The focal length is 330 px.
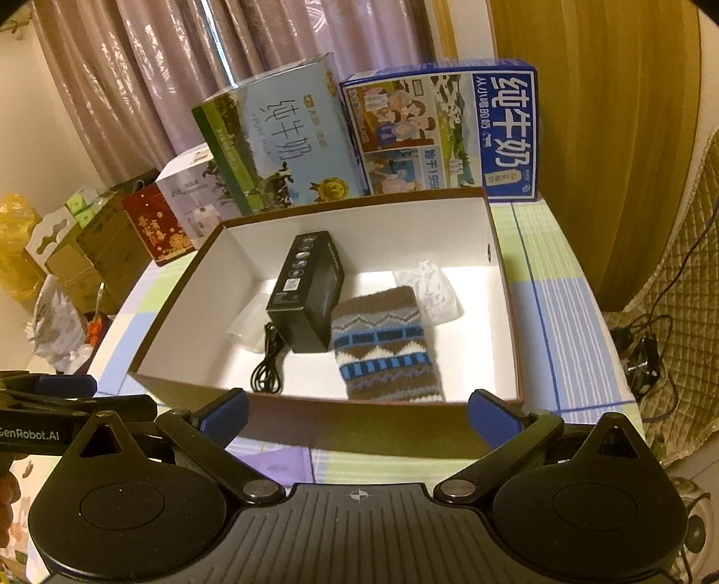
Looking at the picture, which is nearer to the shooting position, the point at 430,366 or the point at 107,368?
the point at 430,366

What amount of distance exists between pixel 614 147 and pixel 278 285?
0.673m

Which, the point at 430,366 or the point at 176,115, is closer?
the point at 430,366

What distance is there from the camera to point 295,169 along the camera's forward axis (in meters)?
0.468

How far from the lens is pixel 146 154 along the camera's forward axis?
132.5 cm

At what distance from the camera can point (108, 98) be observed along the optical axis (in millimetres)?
1088

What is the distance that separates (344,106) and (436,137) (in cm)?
14.2

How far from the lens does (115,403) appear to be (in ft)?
0.473

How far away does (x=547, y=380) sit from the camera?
29.5 centimetres

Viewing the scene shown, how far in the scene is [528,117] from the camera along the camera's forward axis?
0.379m

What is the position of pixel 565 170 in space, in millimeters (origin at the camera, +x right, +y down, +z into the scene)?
(402, -274, 527)

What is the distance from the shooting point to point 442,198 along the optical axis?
1.144 feet

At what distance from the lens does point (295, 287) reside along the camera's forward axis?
0.350m

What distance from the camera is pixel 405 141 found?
0.456 metres

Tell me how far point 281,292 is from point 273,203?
237mm

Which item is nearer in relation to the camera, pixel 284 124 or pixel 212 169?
pixel 284 124

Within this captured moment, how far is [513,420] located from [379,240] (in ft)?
1.112

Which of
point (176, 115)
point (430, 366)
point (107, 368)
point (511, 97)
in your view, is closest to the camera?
point (430, 366)

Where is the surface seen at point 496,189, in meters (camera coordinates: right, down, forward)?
(0.221, -0.194, 0.485)

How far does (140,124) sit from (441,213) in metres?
1.602

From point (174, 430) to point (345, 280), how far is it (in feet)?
1.269

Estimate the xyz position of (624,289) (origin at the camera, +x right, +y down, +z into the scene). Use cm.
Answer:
(74.4, -5.9, 72.7)

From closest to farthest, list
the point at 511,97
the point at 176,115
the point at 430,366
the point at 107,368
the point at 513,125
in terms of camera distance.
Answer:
1. the point at 430,366
2. the point at 511,97
3. the point at 513,125
4. the point at 107,368
5. the point at 176,115
